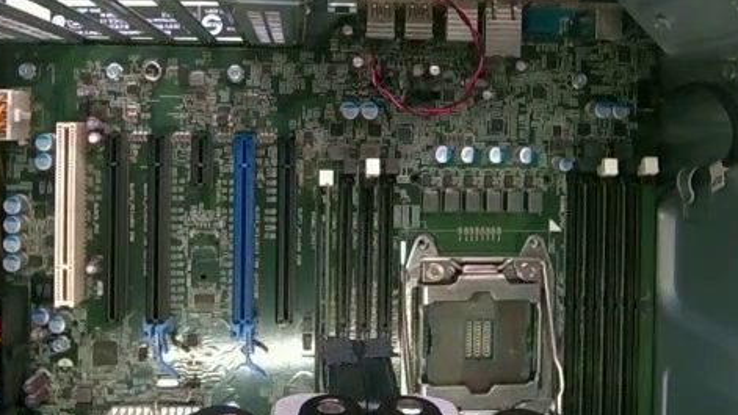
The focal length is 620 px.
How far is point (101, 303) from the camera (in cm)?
30.2
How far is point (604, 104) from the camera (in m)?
0.308
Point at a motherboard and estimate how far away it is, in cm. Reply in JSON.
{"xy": [227, 213], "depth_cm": 30.5}
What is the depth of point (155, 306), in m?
0.298
